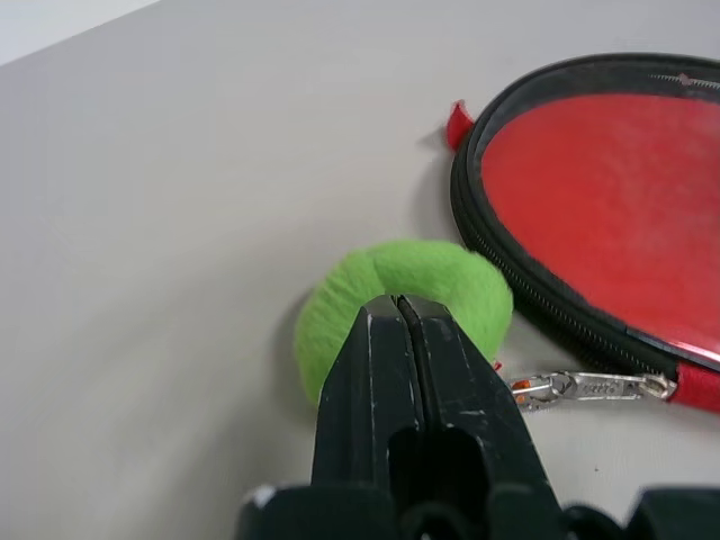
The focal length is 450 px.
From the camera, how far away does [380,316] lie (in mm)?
78

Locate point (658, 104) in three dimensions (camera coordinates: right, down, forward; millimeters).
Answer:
(146, -83, 215)

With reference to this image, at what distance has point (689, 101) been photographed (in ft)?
0.702

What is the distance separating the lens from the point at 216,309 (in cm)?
15.4

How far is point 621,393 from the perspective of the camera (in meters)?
0.134

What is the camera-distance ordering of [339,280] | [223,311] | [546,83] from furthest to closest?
[546,83], [223,311], [339,280]

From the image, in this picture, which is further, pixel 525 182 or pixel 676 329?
pixel 525 182

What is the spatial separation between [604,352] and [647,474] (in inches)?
1.41

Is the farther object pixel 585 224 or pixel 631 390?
pixel 585 224

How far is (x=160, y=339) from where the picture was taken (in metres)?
0.148

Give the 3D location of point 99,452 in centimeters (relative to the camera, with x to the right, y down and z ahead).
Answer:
(-7.5, 5.2, 12.7)

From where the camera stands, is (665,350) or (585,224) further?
(585,224)

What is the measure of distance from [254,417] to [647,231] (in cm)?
15.7

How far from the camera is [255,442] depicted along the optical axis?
0.127 metres

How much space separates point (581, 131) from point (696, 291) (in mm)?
88

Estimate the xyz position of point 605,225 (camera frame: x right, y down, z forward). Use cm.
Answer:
(9.4, -1.8, 16.9)

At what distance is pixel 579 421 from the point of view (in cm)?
13.5

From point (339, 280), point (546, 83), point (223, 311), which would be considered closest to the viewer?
point (339, 280)

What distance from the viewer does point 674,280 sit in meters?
0.157

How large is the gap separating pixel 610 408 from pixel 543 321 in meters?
0.033

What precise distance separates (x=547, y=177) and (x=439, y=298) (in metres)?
0.096

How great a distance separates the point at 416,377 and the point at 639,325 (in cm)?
11.1

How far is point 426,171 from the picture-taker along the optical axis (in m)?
0.200
